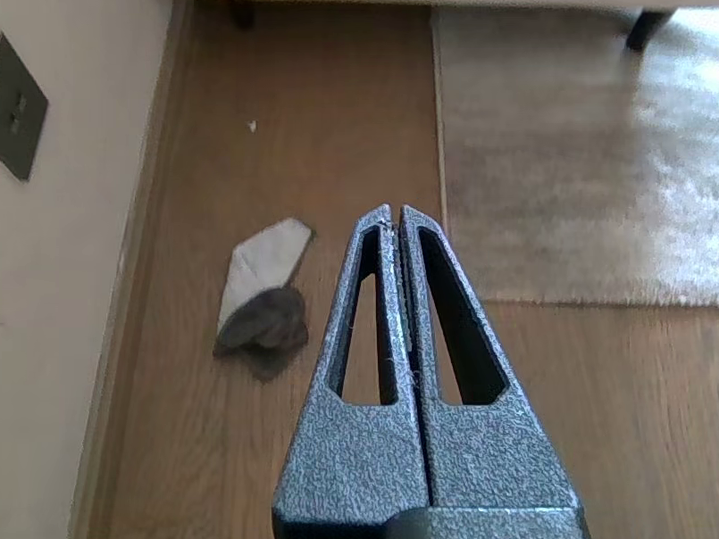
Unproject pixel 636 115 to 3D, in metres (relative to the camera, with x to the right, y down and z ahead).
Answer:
(0.425, -0.238, 0.905)

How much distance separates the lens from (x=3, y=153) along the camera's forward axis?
16.96 inches

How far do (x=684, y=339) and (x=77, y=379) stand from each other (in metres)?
0.736

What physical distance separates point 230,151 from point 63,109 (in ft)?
1.104

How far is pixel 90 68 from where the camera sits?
588 mm

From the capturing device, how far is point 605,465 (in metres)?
0.708

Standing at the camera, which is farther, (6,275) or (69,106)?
(69,106)

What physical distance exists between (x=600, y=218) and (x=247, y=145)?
0.519 m

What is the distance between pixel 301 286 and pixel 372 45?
43.1 cm

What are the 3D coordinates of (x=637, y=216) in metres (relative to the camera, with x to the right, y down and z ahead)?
(0.391, -0.075, 0.835)

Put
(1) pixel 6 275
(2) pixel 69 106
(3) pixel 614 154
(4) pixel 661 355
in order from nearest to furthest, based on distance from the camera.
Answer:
(1) pixel 6 275 → (2) pixel 69 106 → (4) pixel 661 355 → (3) pixel 614 154

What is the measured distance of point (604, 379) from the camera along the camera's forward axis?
75.0 cm

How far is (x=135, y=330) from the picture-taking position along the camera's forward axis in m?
0.723

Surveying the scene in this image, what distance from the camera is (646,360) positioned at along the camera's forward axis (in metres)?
0.762

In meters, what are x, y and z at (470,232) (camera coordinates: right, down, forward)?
(0.152, -0.051, 0.815)

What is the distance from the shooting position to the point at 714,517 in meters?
0.690

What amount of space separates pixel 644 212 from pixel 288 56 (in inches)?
23.12

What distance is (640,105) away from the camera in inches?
35.98

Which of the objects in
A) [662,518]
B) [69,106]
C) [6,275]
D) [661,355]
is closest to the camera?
[6,275]

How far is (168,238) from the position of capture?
79.7cm

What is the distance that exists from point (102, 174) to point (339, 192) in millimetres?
328

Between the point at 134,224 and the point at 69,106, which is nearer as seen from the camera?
the point at 69,106

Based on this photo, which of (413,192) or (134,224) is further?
(413,192)
